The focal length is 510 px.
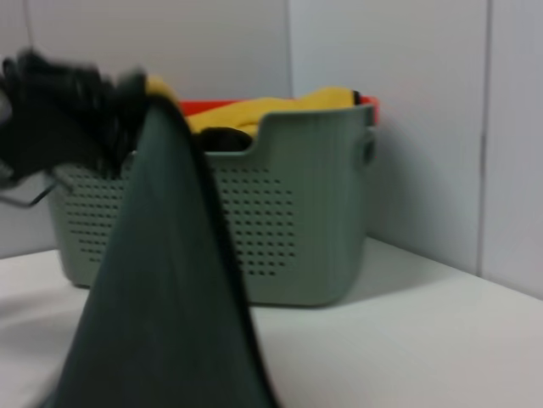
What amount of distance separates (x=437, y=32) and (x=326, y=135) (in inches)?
8.56

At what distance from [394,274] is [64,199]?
1.237 ft

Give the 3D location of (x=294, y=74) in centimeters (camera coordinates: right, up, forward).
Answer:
(2.9, 21.7, 85.2)

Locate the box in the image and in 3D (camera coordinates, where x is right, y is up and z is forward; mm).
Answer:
(288, 222), at (11, -16, 484)

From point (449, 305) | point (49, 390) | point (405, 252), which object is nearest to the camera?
point (49, 390)

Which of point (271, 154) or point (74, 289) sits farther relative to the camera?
point (74, 289)

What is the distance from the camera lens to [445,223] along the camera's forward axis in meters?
0.611

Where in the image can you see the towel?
(161,297)

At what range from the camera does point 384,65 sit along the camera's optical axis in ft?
2.150

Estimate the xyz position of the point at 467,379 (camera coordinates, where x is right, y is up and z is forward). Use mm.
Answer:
(145, -132, 394)

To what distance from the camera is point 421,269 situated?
611mm

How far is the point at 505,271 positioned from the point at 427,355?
0.180 m

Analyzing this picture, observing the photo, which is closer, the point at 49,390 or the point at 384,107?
the point at 49,390

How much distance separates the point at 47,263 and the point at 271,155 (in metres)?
0.374

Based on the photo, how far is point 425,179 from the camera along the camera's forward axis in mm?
627

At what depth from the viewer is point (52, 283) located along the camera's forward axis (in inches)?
23.85

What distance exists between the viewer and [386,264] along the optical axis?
0.630 meters

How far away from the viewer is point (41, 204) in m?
0.699

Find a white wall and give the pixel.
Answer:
[408,127]

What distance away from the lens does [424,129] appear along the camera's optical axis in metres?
0.614
